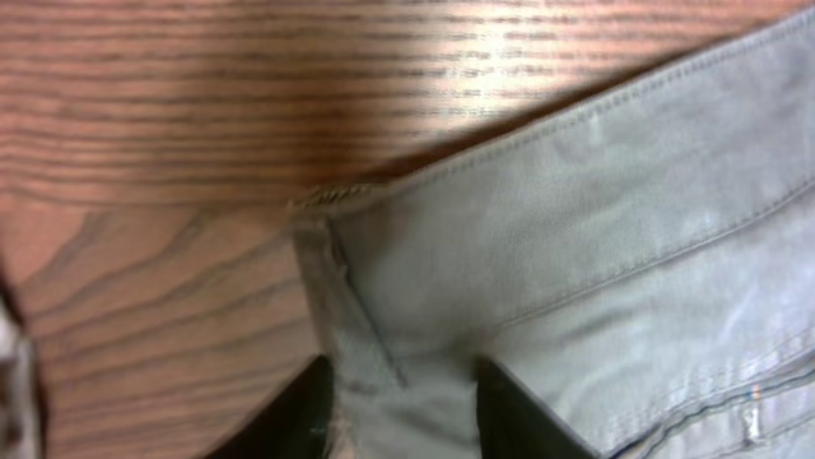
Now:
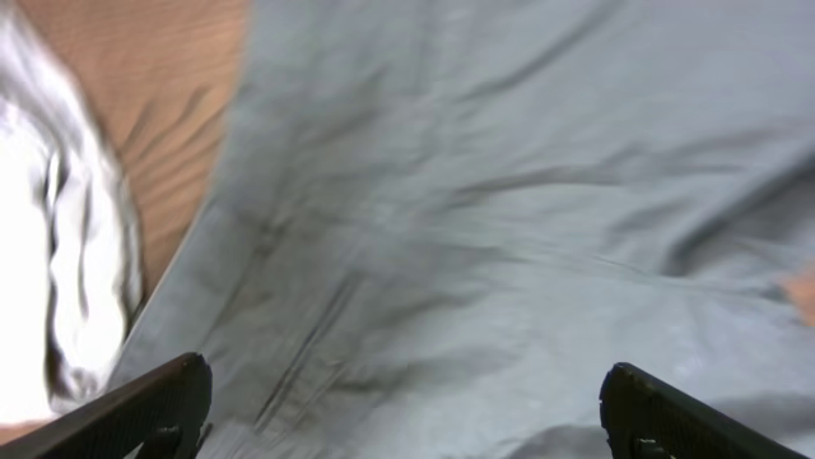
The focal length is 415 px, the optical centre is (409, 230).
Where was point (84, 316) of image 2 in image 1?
out of view
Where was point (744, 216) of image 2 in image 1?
out of view
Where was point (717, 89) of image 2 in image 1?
out of view
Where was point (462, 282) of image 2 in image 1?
out of view
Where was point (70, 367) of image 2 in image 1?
out of view
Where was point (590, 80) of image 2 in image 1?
out of view
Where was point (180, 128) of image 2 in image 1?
[152, 269]
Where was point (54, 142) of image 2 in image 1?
out of view
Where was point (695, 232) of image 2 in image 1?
out of view
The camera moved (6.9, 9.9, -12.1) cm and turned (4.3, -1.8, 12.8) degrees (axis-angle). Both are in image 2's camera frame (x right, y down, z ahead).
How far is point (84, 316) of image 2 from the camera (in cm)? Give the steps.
In image 1: out of view, so can't triangulate
Depth by eye ≈ 22.3 cm
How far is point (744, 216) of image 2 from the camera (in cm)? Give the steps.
In image 1: out of view, so can't triangulate
Depth by eye ≈ 28.4 cm
